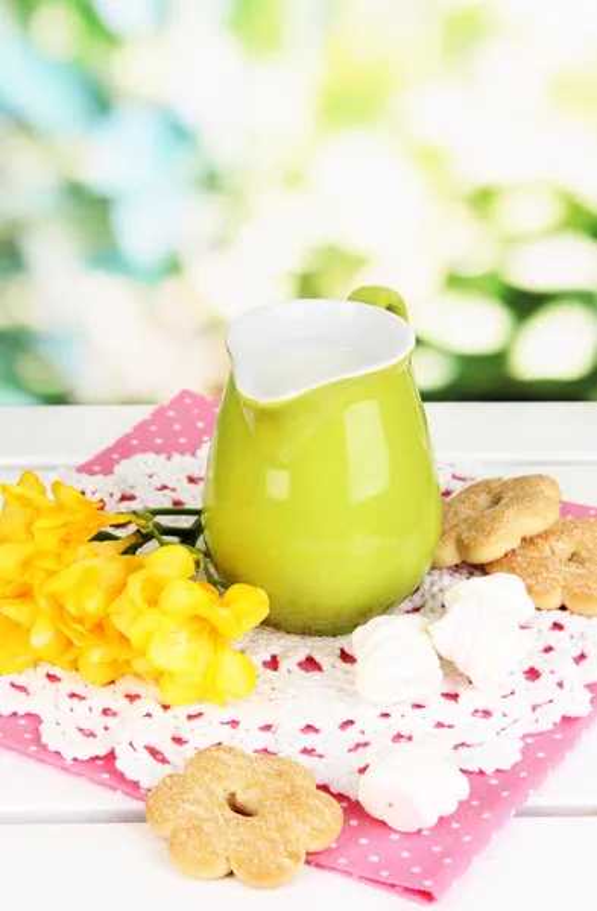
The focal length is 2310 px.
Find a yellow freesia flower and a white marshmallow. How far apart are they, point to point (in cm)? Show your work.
Yellow freesia flower: at (187, 629), depth: about 80.9 cm
White marshmallow: at (412, 788), depth: about 74.8 cm
Gap in the image plane: about 8.9 cm
Depth gap = 80.9 - 74.8 = 6.1 cm
Distance = sqrt(gap in the image plane^2 + depth gap^2) = sqrt(8.9^2 + 6.1^2) = 10.8 cm
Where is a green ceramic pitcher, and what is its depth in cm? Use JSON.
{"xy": [322, 462], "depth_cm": 82.5}
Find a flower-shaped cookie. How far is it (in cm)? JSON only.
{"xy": [242, 817], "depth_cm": 74.7}
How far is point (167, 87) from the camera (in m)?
1.115
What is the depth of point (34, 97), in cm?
112.2
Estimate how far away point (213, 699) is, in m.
0.810
